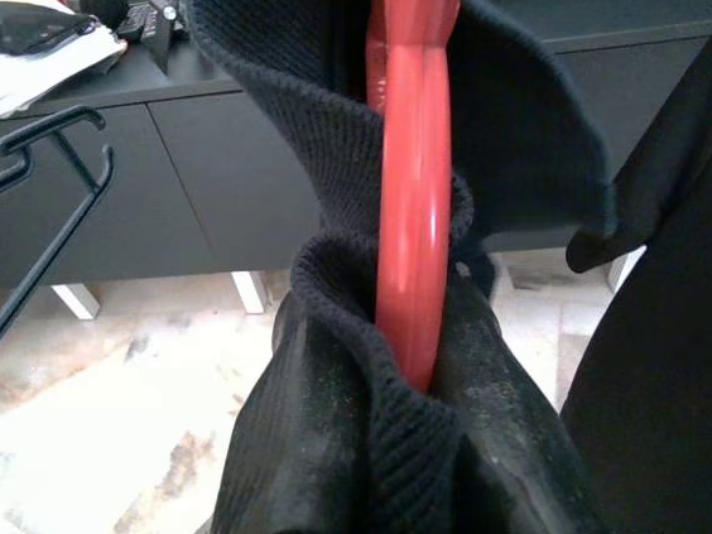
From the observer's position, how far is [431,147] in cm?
6.3

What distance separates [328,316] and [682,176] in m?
0.408

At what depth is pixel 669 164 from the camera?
382 mm

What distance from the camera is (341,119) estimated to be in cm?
6.9

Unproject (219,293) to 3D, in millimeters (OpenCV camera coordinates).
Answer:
(-297, 57, 1097)

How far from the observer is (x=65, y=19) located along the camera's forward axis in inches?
24.60

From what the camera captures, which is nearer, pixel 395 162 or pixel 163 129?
pixel 395 162

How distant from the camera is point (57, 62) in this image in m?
0.601

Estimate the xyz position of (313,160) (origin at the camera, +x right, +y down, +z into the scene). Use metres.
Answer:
(-0.006, -0.016, 0.075)

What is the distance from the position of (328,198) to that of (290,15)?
28 millimetres

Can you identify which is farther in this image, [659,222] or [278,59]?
[659,222]

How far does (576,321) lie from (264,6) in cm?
99.2

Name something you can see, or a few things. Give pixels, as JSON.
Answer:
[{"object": "red hanger", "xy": [414, 192]}]

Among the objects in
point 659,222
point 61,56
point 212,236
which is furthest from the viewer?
point 212,236

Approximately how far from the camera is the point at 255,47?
7.3 cm

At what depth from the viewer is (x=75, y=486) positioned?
0.821m

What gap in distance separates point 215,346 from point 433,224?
0.994 meters

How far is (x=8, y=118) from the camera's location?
617mm
